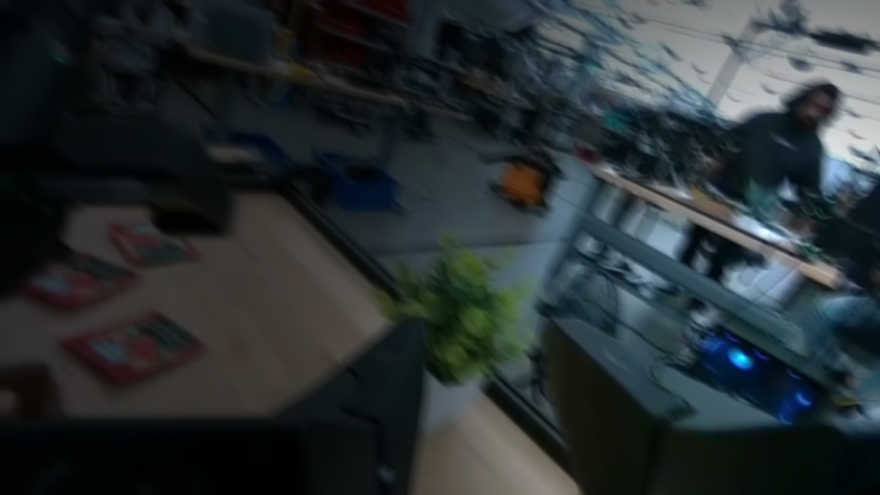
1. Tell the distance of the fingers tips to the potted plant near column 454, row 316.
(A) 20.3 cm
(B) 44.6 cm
(A) 20.3 cm
